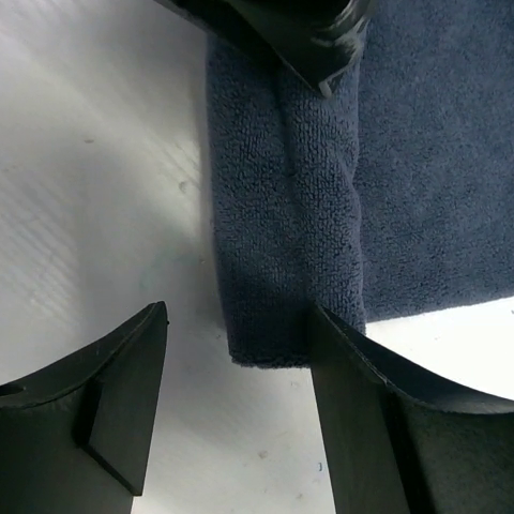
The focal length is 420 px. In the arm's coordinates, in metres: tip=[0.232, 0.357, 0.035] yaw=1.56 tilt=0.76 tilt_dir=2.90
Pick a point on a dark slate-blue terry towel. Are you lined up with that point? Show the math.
Dark slate-blue terry towel: pixel (413, 193)
Going straight down, the gripper lands at: (231, 309)
Offset right in the picture ~ 0.078 m
Offset up in the picture ~ 0.044 m
Picture right, in the arm's axes = (cos(yaw), sin(yaw)) = (cos(1.56), sin(1.56)) = (0.011, 1.000)
Picture up, in the arm's axes = (-sin(yaw), cos(yaw)) = (-1.000, 0.011)
Move = offset right * picture right + offset up * picture up = 0.078 * (0.011, 1.000) + 0.044 * (-1.000, 0.011) = (-0.043, 0.078) m
New position = tip + move = (0.232, 0.357) + (-0.043, 0.078) = (0.189, 0.435) m
Distance to move = sqrt((-0.043)**2 + 0.078**2) = 0.089 m
Lined up (within 0.02 m)? 0.089 >= 0.02, so no
